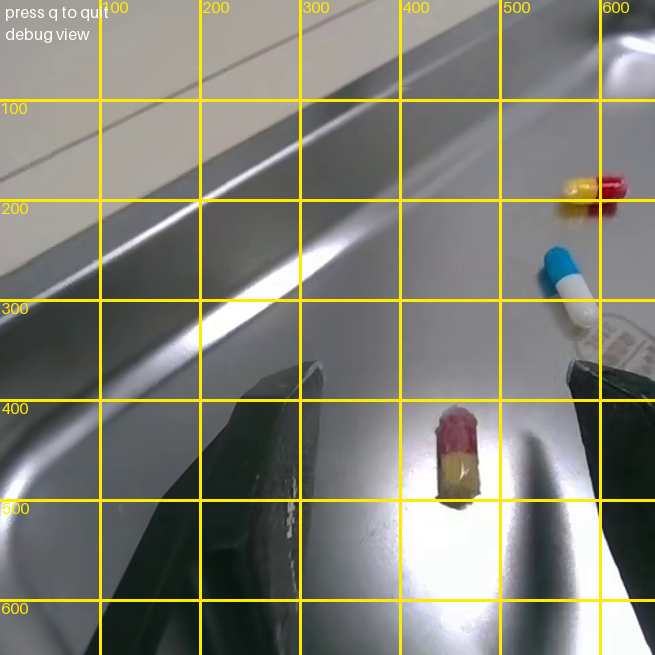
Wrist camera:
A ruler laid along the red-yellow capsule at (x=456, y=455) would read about 22 millimetres.
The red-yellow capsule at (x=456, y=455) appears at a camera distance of 113 millimetres.
